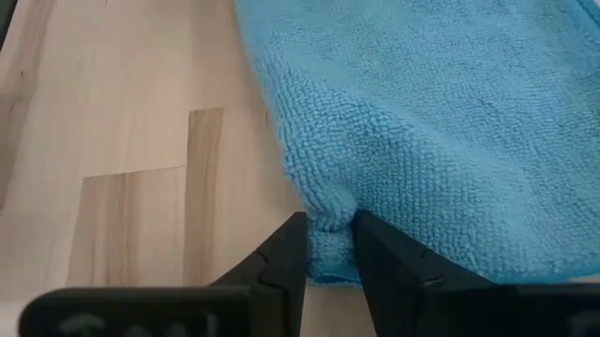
Estimate how far the blue cloth located at (432,94) sits to the left or right of the gripper tips. (Unit: cm)

4.0 centimetres right

